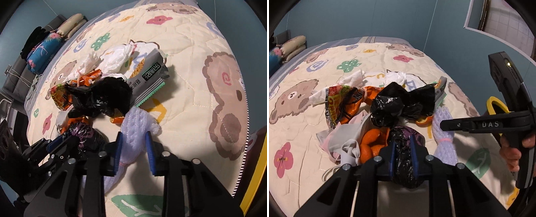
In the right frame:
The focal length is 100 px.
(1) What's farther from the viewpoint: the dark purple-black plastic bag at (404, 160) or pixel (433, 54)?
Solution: pixel (433, 54)
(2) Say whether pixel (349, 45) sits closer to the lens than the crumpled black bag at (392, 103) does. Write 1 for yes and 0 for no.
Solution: 0
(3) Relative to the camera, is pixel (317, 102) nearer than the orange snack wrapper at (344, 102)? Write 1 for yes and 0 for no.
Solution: 0
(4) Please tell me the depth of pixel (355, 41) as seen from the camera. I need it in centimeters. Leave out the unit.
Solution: 86.4
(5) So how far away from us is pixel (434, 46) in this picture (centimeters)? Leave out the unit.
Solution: 111.0
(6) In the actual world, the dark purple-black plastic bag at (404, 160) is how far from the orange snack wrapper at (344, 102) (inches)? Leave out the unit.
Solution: 4.9
